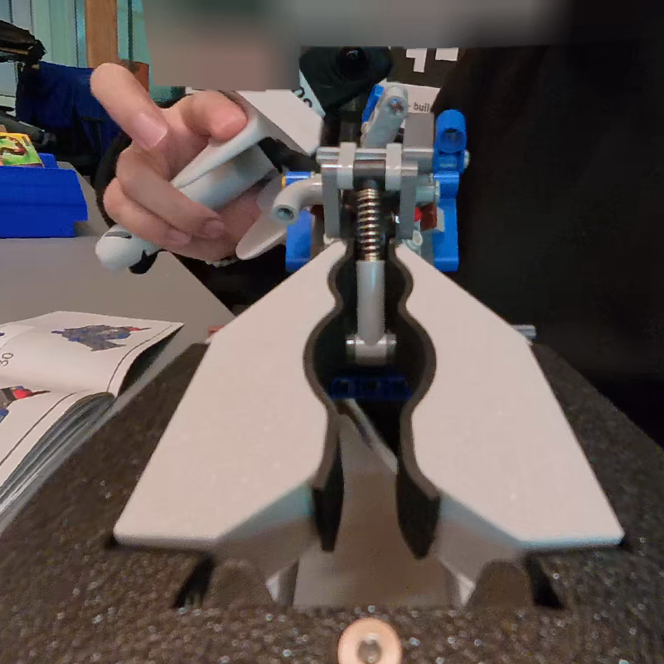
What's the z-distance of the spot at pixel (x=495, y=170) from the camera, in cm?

The camera is 33.5 cm from the spot at pixel (x=495, y=170).

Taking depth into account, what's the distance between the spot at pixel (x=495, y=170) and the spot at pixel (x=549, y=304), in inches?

Around 4.1 in.

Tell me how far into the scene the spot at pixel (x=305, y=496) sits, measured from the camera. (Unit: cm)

7.1 cm.

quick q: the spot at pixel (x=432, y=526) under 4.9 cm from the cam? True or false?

False

